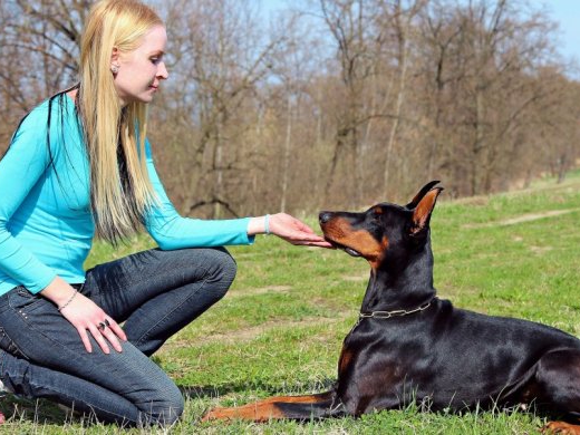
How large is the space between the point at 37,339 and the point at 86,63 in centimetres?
140

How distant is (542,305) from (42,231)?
532 centimetres

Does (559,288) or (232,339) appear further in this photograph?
(559,288)

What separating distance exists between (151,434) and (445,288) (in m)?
6.27

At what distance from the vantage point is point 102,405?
151 inches

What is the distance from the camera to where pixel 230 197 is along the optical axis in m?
28.1

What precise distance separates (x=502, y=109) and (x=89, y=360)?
3436 cm

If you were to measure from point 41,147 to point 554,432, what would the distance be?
2790 mm

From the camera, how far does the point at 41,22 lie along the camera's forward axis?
70.9 ft

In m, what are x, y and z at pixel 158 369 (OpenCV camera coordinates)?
(-0.67, 0.78, 3.95)

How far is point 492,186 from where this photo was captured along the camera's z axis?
36800mm

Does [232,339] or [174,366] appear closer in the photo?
[174,366]

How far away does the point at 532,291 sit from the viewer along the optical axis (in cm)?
835

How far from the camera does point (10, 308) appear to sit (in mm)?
3751

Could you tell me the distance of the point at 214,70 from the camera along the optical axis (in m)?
25.1

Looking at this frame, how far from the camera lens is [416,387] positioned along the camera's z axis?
387cm

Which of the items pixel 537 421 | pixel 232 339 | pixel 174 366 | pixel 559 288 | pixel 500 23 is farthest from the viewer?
pixel 500 23

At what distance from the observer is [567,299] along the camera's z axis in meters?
7.62

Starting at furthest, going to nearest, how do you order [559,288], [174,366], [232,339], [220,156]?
[220,156], [559,288], [232,339], [174,366]

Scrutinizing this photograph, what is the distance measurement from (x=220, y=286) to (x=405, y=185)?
2861 centimetres

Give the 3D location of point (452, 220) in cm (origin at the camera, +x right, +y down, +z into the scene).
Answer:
(323, 6, 1532)

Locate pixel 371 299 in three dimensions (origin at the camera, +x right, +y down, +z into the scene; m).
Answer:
(0.43, 0.43, 4.05)

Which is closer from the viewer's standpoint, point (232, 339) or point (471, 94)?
point (232, 339)
